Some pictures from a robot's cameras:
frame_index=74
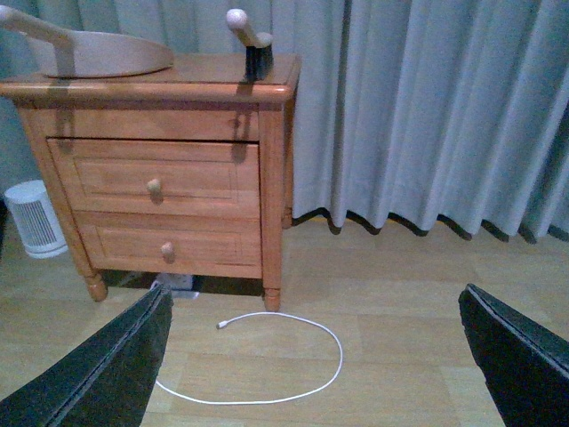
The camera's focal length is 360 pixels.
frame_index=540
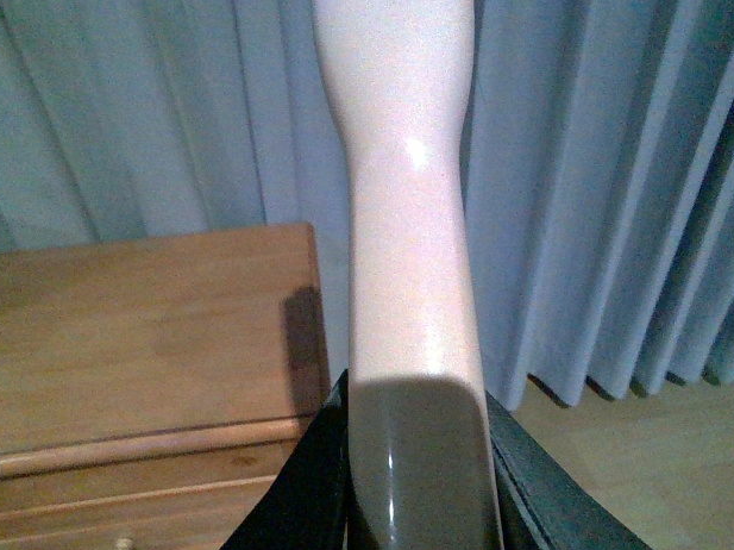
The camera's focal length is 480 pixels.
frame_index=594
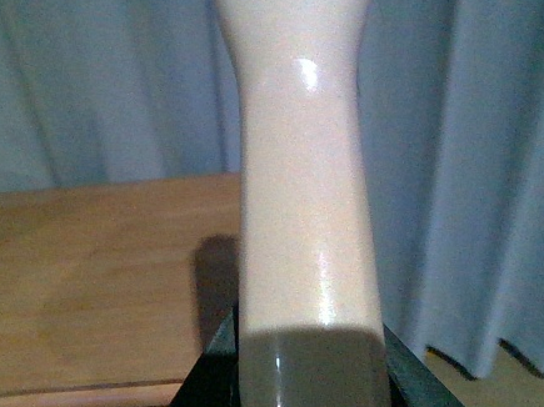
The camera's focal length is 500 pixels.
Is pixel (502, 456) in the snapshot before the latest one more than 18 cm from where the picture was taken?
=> No
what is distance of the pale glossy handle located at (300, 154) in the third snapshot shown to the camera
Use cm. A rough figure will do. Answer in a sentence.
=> Judging by eye, the pale glossy handle located at (300, 154) in the third snapshot shown is 9 cm from the camera.
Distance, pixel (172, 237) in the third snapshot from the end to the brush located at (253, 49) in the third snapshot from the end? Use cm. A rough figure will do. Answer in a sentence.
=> From pixel (172, 237) in the third snapshot from the end to the brush located at (253, 49) in the third snapshot from the end it is 39 cm.
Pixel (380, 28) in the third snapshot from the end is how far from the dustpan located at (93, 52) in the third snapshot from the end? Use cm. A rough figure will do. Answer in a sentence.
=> Between the dustpan located at (93, 52) in the third snapshot from the end and pixel (380, 28) in the third snapshot from the end, the distance is 61 cm.
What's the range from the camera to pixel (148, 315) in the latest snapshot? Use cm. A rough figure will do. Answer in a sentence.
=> The range from the camera to pixel (148, 315) in the latest snapshot is 51 cm.
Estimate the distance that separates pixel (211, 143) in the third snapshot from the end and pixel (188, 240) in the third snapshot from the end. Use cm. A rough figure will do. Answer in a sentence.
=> Taking depth into account, pixel (211, 143) in the third snapshot from the end and pixel (188, 240) in the third snapshot from the end are 22 cm apart.
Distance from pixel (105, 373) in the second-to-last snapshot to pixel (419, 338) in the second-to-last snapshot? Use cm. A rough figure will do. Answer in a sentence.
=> From pixel (419, 338) in the second-to-last snapshot to pixel (105, 373) in the second-to-last snapshot it is 52 cm.
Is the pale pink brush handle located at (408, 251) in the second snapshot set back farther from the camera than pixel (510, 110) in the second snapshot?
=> No
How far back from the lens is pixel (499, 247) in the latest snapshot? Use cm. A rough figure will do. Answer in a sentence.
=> The z-distance from the camera to pixel (499, 247) in the latest snapshot is 86 cm.
